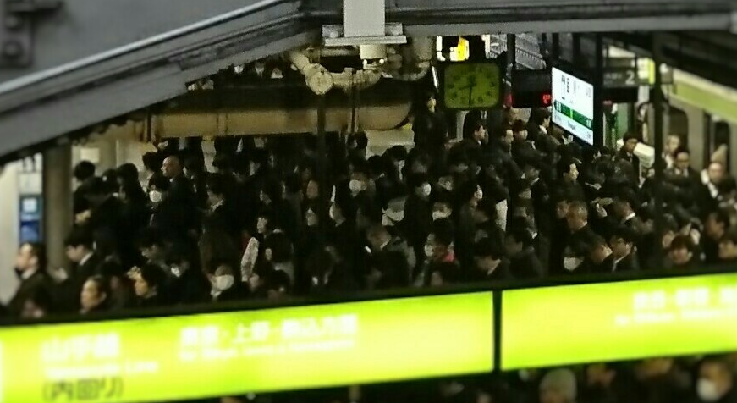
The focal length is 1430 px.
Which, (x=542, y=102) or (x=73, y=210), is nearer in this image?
(x=73, y=210)

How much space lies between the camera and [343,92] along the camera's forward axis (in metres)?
9.87

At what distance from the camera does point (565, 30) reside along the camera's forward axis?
5298 mm

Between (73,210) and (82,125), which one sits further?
(73,210)

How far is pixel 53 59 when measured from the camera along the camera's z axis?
4.58m

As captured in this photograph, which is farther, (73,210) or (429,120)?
(429,120)

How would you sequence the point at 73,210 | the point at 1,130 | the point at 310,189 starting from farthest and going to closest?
the point at 310,189
the point at 73,210
the point at 1,130

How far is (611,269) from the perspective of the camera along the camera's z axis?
22.6 feet

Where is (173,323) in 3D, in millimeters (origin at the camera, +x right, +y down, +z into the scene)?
(-703, 440, 5109)

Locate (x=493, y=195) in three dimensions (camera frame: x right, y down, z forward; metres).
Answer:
(0.76, -0.04, 8.75)

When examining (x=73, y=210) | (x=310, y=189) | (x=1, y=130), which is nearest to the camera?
(x=1, y=130)

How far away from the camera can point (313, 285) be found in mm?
6656

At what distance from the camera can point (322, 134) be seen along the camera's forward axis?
966 centimetres

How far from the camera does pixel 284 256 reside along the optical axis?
25.9 ft

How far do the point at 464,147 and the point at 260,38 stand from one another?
471cm

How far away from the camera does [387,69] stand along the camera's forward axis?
9.94m

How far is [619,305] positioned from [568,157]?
128 inches

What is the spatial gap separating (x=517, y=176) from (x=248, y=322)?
4116mm

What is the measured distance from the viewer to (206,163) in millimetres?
9302

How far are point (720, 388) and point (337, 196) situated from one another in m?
3.96

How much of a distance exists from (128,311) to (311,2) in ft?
4.18

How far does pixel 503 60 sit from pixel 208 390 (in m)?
4.85

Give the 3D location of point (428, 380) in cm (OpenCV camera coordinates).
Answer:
(23, 68, 547)
